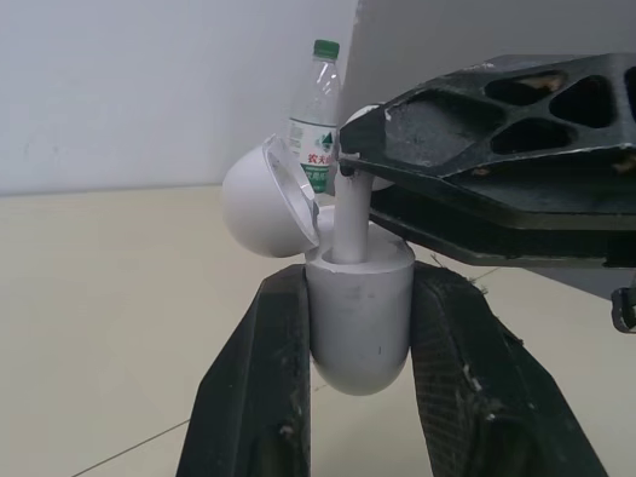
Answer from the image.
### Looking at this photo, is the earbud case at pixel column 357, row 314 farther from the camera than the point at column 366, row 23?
no

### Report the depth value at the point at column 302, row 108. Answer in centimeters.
61.4 centimeters from the camera.

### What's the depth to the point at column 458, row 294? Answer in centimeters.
7.5 centimeters, roughly.

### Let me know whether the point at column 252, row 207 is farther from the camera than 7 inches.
no

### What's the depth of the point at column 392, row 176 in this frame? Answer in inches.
The depth is 3.0 inches.

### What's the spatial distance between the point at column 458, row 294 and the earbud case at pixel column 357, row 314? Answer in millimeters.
About 17 millimeters apart.

